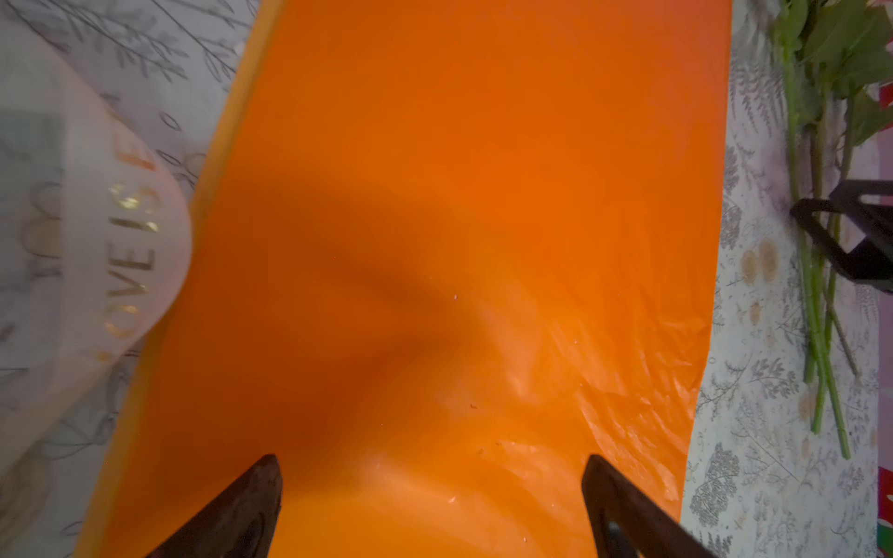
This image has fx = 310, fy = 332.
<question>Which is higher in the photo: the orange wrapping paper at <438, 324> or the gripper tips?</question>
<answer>The orange wrapping paper at <438, 324>.</answer>
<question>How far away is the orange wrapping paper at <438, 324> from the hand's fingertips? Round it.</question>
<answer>About 6 centimetres.</answer>
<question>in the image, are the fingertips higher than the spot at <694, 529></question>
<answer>Yes.</answer>
